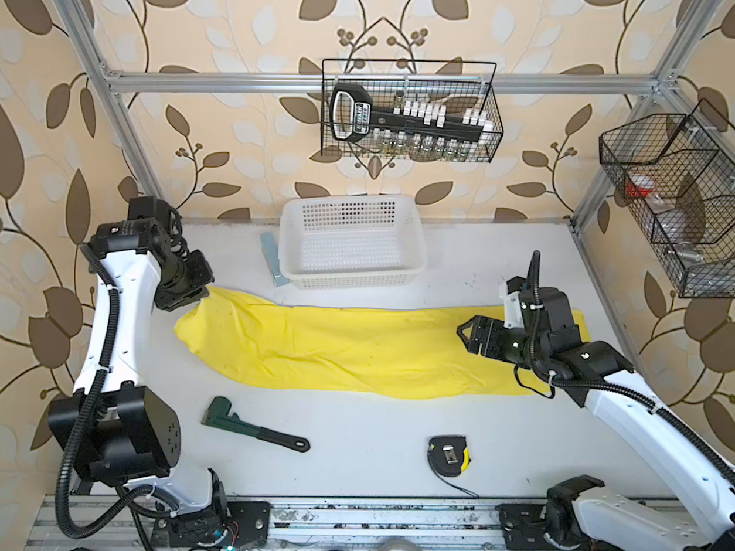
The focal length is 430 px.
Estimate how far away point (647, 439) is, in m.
0.482
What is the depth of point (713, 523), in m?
0.419
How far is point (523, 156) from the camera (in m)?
1.102
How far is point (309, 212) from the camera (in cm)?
115.3
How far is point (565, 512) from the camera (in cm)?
65.7
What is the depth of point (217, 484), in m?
0.695
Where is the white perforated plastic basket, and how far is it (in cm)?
(323, 241), 119.0 cm
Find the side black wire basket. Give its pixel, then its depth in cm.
(694, 187), 81.7 cm
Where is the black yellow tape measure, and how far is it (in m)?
(449, 456), 0.804 m
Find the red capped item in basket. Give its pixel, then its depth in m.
(639, 186), 0.826 m
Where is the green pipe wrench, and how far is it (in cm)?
(220, 414), 86.7 cm
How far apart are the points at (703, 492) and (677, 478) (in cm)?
2.9
